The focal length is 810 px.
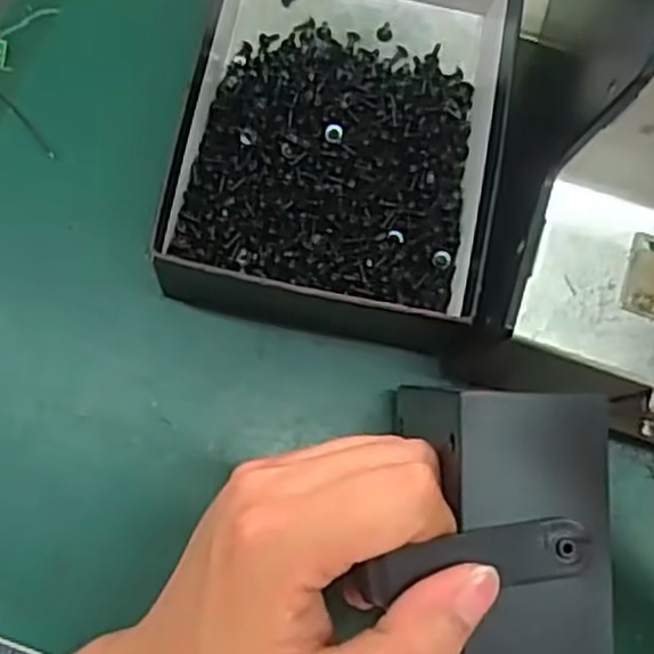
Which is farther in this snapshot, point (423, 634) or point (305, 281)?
point (305, 281)

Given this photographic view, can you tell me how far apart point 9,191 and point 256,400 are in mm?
130

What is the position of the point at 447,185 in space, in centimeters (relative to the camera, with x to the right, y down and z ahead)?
(4.7, -5.6, 32.4)

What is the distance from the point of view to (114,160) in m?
0.325

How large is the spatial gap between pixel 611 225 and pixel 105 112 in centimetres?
20.2

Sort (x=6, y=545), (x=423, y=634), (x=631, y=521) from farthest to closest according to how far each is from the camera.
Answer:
(x=631, y=521)
(x=6, y=545)
(x=423, y=634)

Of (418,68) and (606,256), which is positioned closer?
(606,256)

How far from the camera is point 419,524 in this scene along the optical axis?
0.691ft

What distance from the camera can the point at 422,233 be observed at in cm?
31.4

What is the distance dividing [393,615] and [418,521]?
0.080 feet

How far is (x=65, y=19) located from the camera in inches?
13.12

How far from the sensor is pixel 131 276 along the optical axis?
314 mm

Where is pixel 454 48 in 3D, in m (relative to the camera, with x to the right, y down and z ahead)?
(0.054, -0.120, 0.351)

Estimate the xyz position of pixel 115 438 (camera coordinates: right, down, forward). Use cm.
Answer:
(-8.0, 4.2, 30.3)

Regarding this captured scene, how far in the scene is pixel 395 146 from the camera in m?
0.327

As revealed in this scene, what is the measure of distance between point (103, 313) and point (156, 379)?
34 millimetres

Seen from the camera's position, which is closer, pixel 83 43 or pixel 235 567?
pixel 235 567

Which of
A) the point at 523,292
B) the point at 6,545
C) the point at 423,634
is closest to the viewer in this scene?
the point at 423,634

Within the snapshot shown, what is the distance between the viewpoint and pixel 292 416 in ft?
1.028

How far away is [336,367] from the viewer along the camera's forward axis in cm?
32.0

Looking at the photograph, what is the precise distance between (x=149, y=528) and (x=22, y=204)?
0.136 m

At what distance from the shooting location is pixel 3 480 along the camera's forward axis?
11.69 inches

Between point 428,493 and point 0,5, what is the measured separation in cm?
27.1
